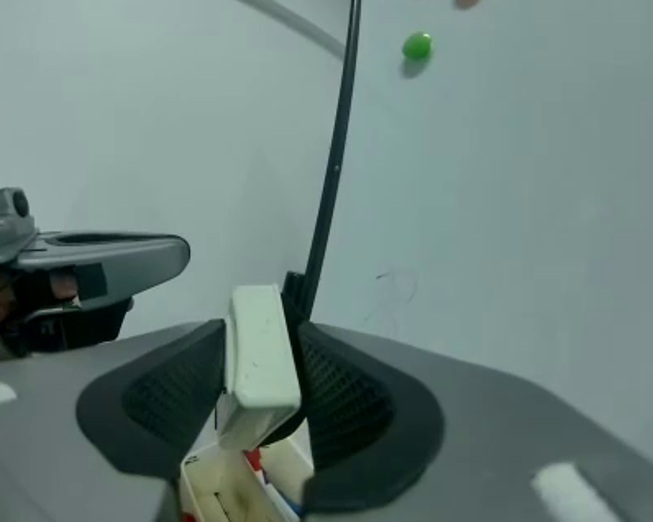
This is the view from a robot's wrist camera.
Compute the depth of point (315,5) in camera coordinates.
Approximately 30.3 inches.
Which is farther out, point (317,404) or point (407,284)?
Point (407,284) is further away.
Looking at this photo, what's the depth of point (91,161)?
The depth is 18.4 inches.
